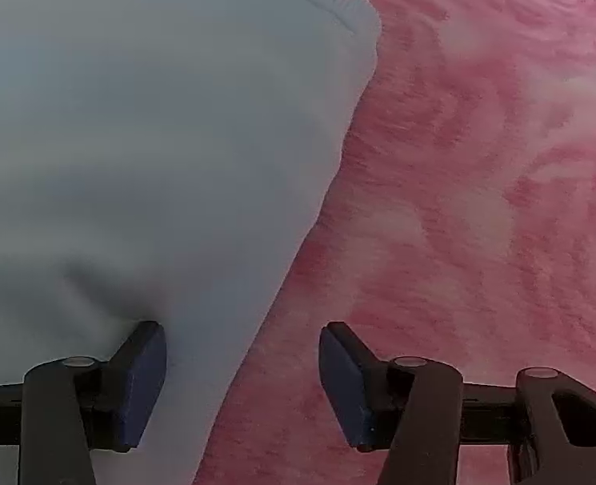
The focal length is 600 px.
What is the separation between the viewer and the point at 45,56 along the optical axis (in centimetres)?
14.4

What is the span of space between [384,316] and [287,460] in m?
0.051

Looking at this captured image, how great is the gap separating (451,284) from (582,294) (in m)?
0.046

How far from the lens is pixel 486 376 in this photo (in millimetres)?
170

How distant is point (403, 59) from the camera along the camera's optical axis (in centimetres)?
22.5

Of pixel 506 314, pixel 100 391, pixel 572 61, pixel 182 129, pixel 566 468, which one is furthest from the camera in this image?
pixel 572 61

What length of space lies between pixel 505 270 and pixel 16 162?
147mm

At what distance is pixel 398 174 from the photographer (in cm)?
20.0

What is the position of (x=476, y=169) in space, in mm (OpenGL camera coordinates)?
(62, 25, -202)

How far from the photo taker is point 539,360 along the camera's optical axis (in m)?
0.172

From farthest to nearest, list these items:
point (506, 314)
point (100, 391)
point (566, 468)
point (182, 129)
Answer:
point (506, 314)
point (182, 129)
point (100, 391)
point (566, 468)

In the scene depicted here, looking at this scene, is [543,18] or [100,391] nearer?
[100,391]

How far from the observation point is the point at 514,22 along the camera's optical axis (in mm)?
237

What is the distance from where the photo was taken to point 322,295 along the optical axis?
0.181 metres

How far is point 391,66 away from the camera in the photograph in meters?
0.223

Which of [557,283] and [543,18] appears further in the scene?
[543,18]

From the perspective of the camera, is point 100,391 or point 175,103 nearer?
point 100,391

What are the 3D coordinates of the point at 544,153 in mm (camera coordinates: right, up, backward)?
(91, 31, -205)

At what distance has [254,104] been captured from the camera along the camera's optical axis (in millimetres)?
149

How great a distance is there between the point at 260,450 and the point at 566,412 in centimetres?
10.1

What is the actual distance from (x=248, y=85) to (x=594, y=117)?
0.145m

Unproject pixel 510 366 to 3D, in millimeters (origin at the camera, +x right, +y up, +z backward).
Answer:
(65, -38, -172)

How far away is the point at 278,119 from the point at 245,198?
23 mm
